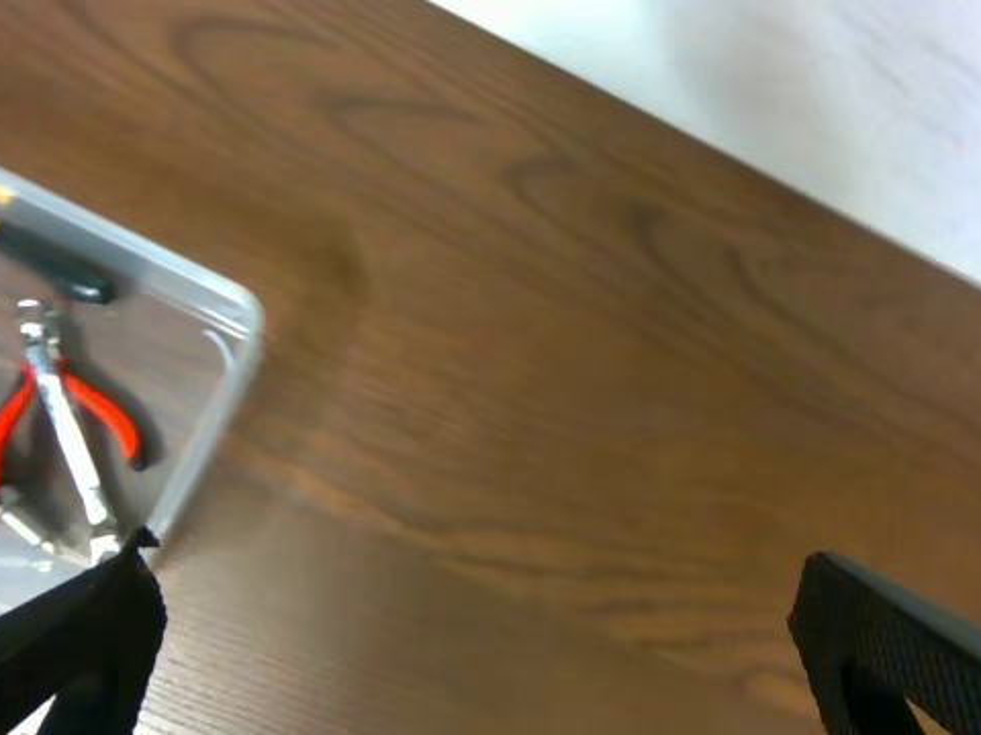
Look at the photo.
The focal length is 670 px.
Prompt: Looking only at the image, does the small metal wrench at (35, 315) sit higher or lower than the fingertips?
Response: higher

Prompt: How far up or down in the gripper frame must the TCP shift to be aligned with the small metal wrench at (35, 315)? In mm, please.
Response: 68 millimetres down

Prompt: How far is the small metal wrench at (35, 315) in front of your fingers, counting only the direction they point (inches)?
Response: 12.0 inches

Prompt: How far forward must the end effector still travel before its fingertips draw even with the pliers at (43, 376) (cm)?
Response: 27.6 centimetres

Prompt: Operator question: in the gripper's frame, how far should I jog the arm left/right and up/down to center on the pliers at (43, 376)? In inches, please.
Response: 10.0 inches to the left; 3.8 inches down

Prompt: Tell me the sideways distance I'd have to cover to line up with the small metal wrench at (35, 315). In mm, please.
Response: 269 millimetres to the left

